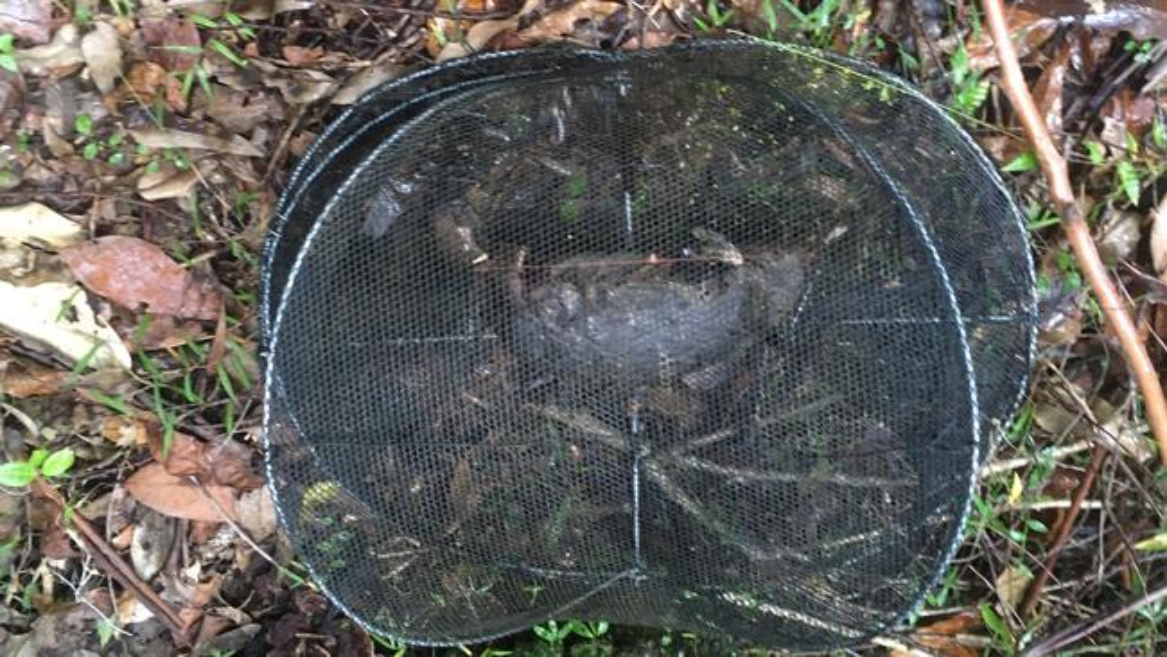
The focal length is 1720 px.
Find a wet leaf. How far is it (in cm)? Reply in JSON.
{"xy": [142, 277], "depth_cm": 133.2}
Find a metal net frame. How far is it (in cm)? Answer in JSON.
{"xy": [638, 343], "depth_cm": 120.6}
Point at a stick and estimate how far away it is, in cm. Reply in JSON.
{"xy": [1063, 534], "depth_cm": 137.3}
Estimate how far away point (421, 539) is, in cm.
126.8
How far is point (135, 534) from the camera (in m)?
1.37
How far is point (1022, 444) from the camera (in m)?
1.37
